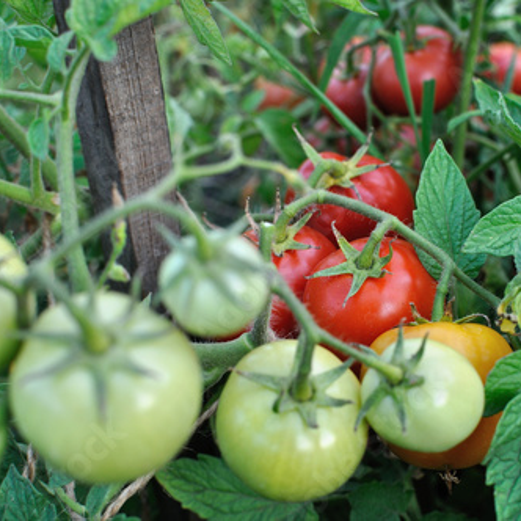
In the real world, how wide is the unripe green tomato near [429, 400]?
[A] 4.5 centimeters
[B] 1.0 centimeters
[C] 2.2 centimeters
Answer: A
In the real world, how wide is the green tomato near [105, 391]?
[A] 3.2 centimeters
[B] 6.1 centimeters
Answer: B
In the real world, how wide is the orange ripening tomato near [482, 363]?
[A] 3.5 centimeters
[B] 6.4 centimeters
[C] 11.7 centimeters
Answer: B
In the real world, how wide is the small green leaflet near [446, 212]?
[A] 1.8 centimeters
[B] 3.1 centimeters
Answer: B
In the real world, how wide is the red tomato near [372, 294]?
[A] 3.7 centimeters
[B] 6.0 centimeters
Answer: B
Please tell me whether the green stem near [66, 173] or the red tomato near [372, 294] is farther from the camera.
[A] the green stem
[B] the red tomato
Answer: B
